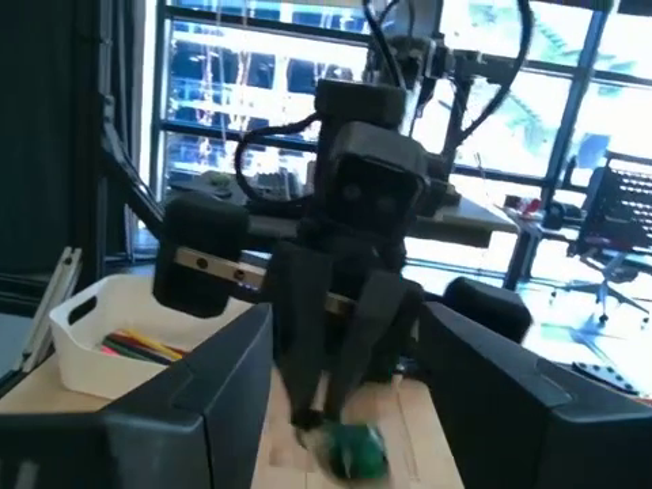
- For the point at (260, 56) and the point at (124, 57), which is farther from the camera?
- The point at (260, 56)
- The point at (19, 310): less than 830 millimeters from camera? Write 1 for yes and 0 for no.
- 1
- Please give distance of the point at (19, 310) from the point at (124, 57). Use millimetres. A rough figure will do.
- 2898 millimeters
- The point at (321, 345) — depth? Use millimetres. A rough figure will do.
- 194 millimeters
- Could you check which is nearer to the camera, the point at (82, 374) or the point at (235, 26)?
- The point at (82, 374)
- is the point at (74, 313) further away than 300 millimeters from cam
Write 1 for yes and 0 for no.
- 1
- Using depth, how far is the point at (74, 313) from the point at (260, 56)? Use millimetres. A rough figure will do.
- 3294 millimeters
